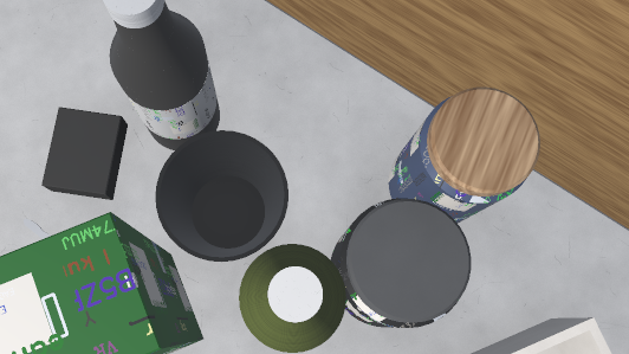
which nearer the jar at (468, 153) vs the point at (99, 335): point at (99, 335)
the bottle at (292, 298) z-depth (mm): 397
depth of the point at (285, 341) (mm): 432
the point at (386, 193)-the box at (82, 308) closer to camera: box at (82, 308)
Distance (the jar at (468, 153), the bottle at (292, 298)) (mm): 137
the point at (583, 192) depth (mm): 1065
more distant: the point at (183, 205) or the point at (128, 330): point at (183, 205)
